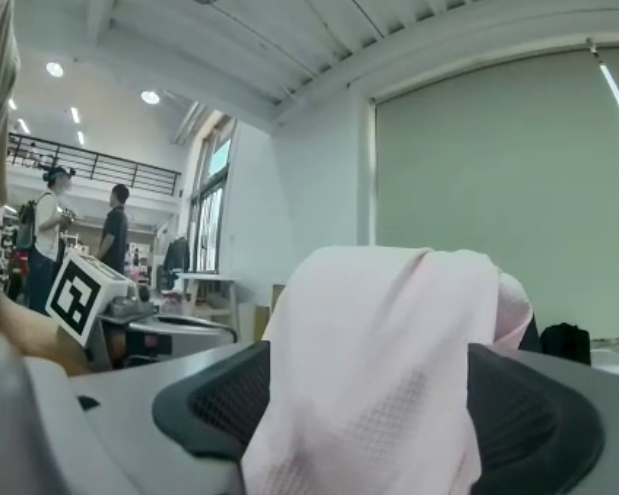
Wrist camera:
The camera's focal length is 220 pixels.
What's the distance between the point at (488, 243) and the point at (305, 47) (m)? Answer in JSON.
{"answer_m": 2.04}
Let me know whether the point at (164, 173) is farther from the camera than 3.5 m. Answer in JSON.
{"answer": true}
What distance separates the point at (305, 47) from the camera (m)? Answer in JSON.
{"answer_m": 1.47}
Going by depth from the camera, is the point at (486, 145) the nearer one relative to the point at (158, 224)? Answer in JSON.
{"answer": true}
